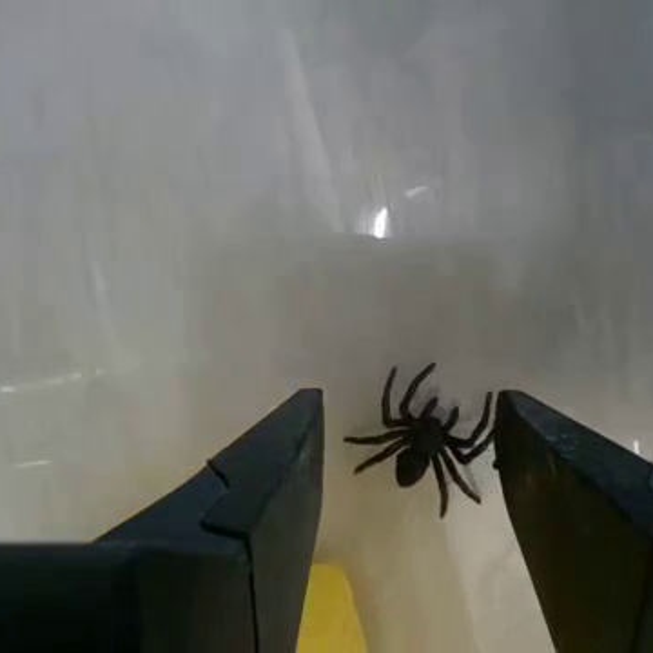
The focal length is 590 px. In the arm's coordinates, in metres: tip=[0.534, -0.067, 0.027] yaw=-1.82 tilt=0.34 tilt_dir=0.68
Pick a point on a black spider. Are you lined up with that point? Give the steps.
Black spider: at (421, 438)
Where the gripper would land: (440, 396)
Offset right in the image ≈ -0.004 m
Offset up in the image ≈ -0.009 m
Image right, in the arm's axes = (cos(yaw), sin(yaw)) = (cos(-1.82), sin(-1.82)) = (-0.247, -0.969)
Image up, in the arm's axes = (-sin(yaw), cos(yaw)) = (0.969, -0.247)
Move = offset right · image right + offset up · image up = -0.004 · (-0.247, -0.969) + (-0.009) · (0.969, -0.247) = (-0.008, 0.006) m
Goal = tip + move = (0.534, -0.067) + (-0.008, 0.006) = (0.526, -0.061) m
Distance to move = √((-0.008)² + 0.006²) = 0.010 m
Lined up (within 0.02 m)? 0.010 < 0.02, so yes
